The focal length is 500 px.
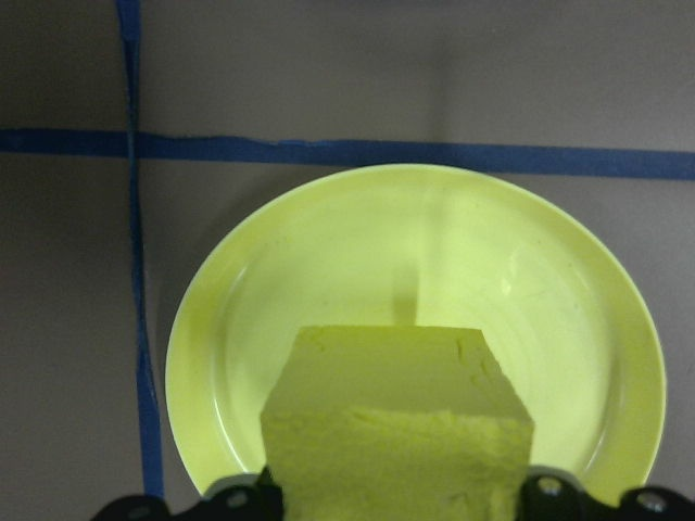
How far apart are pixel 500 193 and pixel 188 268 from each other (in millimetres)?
129

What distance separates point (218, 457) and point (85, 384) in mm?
71

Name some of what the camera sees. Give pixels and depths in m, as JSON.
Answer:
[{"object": "plate", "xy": [434, 266], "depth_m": 0.196}, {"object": "yellow block", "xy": [396, 418], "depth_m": 0.116}]

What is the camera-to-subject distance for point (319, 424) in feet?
0.384

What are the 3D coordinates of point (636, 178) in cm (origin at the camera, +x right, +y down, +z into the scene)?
(10.7, -3.0, 18.8)

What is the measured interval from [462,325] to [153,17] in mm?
168

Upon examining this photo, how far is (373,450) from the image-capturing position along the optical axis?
0.118 metres

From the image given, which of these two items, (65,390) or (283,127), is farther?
(65,390)

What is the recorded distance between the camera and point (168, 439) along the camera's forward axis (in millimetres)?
231

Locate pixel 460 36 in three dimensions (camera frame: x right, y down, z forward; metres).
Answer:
(0.039, -0.081, 0.182)

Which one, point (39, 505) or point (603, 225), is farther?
point (39, 505)

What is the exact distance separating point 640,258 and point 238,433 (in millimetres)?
181

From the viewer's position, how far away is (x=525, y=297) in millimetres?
195

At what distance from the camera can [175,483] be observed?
0.774ft

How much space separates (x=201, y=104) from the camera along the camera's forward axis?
19.6 centimetres

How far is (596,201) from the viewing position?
0.629 feet

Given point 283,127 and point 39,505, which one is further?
point 39,505

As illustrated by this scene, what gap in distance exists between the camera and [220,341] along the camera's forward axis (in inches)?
8.34
